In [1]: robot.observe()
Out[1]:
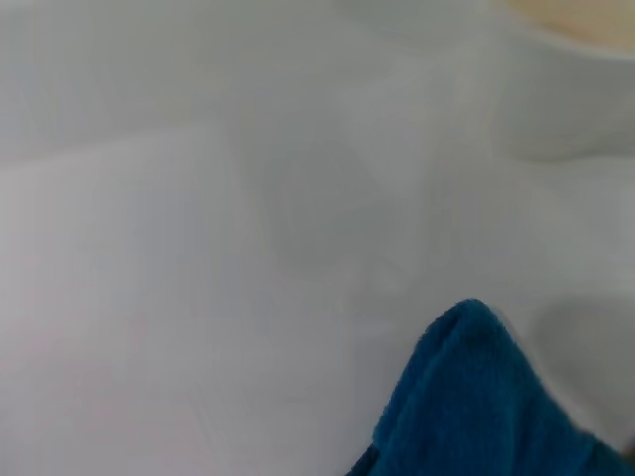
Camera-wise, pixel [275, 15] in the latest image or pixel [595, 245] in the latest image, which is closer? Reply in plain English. Pixel [595, 245] in the latest image is closer.
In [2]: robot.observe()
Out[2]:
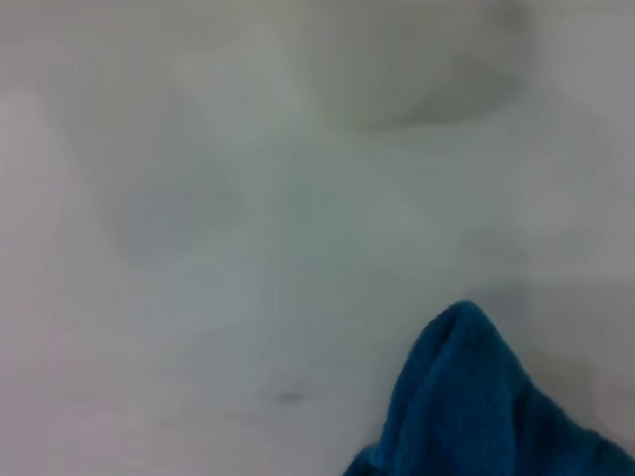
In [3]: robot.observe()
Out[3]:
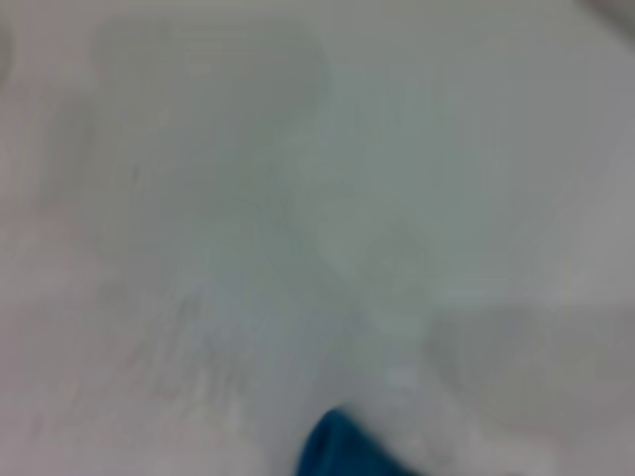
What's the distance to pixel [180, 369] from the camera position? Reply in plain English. Estimated at 9.4in.
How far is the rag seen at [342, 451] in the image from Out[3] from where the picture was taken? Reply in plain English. About 9.2in.
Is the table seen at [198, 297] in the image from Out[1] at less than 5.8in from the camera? nope
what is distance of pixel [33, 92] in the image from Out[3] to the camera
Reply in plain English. 10.2in, roughly.
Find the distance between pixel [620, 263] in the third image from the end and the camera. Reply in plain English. Close to 9.2in.
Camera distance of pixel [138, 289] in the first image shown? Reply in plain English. 9.7in.
